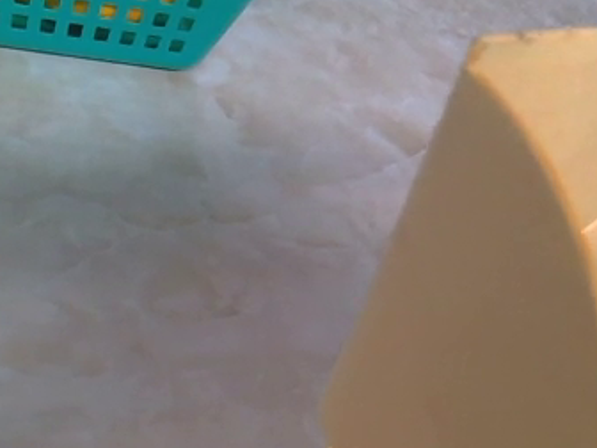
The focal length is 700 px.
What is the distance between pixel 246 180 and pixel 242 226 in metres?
0.03

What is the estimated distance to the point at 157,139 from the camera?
0.30m

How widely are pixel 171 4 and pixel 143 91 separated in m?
0.04

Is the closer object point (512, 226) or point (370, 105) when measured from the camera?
point (512, 226)

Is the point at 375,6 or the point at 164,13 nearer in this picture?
the point at 164,13

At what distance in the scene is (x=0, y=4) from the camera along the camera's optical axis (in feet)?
0.89

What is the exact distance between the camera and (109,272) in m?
0.25

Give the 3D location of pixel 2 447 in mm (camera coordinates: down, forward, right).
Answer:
(64, 193, -85)

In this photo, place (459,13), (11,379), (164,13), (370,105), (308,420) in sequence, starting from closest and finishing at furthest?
(11,379), (308,420), (164,13), (370,105), (459,13)

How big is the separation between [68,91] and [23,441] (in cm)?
15.4

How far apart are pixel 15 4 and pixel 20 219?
0.280 feet

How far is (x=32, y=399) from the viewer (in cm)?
20.6

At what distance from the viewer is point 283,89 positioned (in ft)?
1.16

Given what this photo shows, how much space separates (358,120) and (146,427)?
0.20 metres

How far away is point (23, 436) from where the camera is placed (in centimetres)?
19.8

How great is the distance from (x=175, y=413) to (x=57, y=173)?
104 millimetres

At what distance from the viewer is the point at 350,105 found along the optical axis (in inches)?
14.51

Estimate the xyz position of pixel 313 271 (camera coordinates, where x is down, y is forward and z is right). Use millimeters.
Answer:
(19, 284, 6)

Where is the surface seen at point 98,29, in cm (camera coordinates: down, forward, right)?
(-8.0, 29.8, -8.3)

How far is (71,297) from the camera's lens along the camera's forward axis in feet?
0.77

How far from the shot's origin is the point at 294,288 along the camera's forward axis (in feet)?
0.90

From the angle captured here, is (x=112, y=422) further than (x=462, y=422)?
Yes

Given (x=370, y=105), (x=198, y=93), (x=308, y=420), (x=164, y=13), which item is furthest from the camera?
(x=370, y=105)
